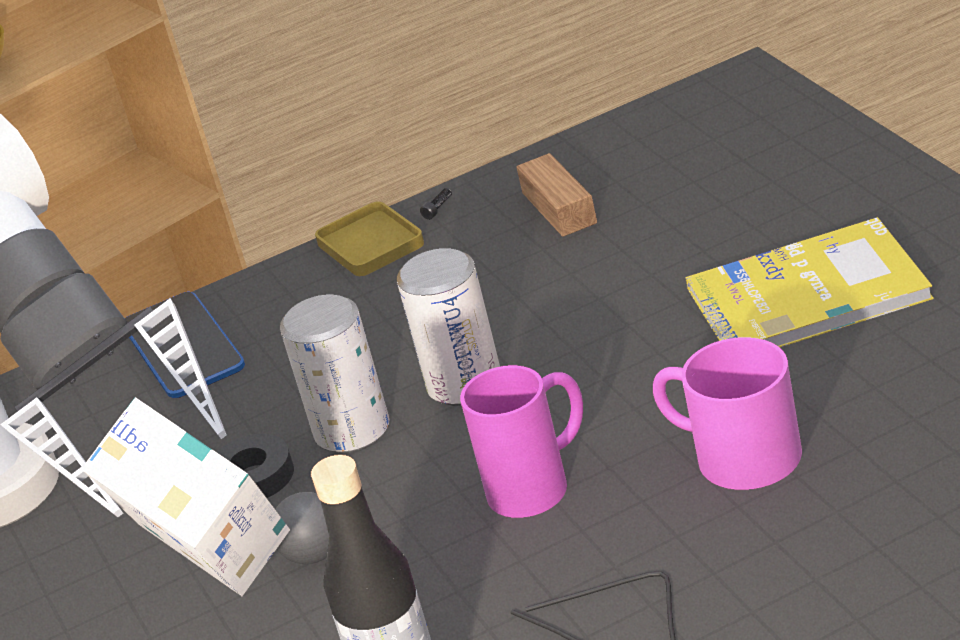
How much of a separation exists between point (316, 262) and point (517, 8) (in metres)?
2.39

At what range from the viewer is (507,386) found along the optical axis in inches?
70.60

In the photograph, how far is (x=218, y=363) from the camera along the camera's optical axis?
204.5 centimetres

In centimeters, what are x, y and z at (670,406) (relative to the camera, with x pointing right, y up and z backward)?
(15.2, -6.9, -180.7)

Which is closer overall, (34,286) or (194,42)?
(34,286)

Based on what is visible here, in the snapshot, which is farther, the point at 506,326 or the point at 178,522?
the point at 506,326

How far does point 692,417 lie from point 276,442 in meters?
0.37

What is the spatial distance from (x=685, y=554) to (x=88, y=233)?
1466mm

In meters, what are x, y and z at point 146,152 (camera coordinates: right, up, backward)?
(-0.460, 0.231, -3.137)

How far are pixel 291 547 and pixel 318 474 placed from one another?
0.28 meters

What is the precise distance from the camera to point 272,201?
405.1cm

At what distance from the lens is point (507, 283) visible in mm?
2070

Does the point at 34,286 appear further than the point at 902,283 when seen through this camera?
No

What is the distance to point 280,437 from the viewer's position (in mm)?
1945

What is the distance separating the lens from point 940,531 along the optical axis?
1673 mm

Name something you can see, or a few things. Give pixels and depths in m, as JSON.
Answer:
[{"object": "book", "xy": [810, 286], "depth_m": 1.942}, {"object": "tray", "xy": [369, 238], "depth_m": 2.180}]

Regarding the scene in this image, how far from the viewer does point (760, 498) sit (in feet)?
5.73

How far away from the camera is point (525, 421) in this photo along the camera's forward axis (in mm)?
1740
